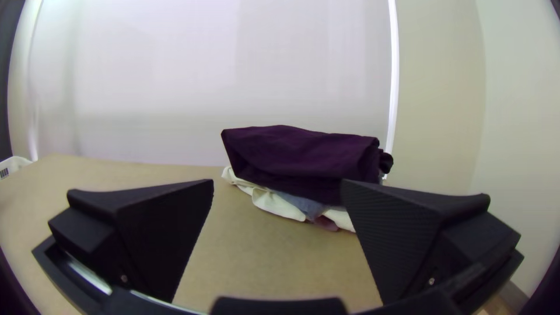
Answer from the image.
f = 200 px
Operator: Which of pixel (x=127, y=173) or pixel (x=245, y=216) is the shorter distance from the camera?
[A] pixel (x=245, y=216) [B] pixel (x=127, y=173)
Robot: A
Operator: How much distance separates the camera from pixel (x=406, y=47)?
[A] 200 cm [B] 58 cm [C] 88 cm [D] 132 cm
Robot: B
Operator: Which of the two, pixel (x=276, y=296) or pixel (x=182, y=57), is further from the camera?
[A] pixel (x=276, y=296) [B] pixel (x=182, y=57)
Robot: B
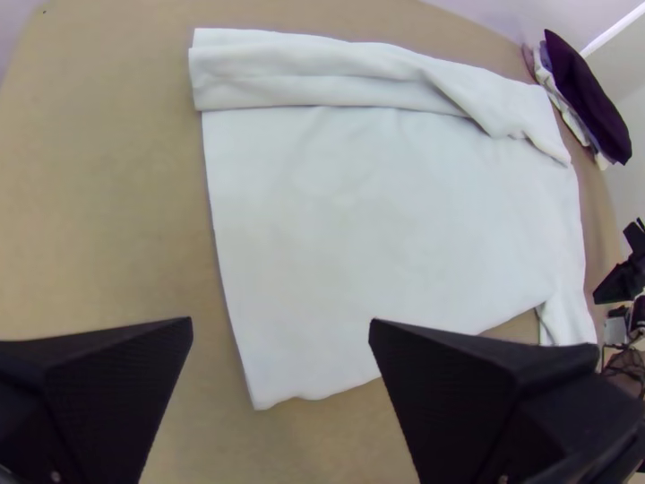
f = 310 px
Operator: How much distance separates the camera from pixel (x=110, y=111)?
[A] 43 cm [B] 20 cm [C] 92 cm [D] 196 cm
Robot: B
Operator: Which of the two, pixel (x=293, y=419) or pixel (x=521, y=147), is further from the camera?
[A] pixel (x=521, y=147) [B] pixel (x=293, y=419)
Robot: A
